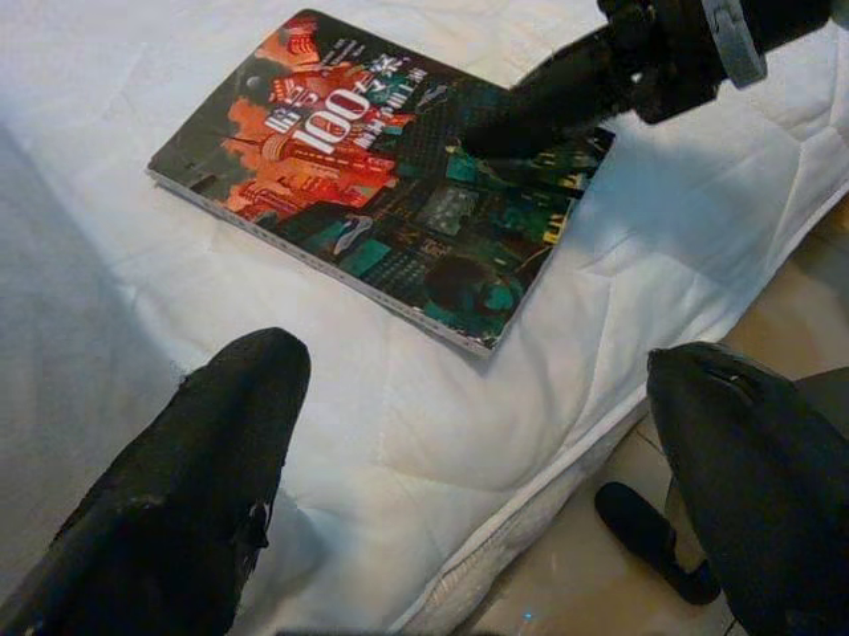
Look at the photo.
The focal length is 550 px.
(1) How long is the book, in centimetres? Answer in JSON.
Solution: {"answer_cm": 19.9}
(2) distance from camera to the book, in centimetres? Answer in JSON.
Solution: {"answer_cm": 28.4}
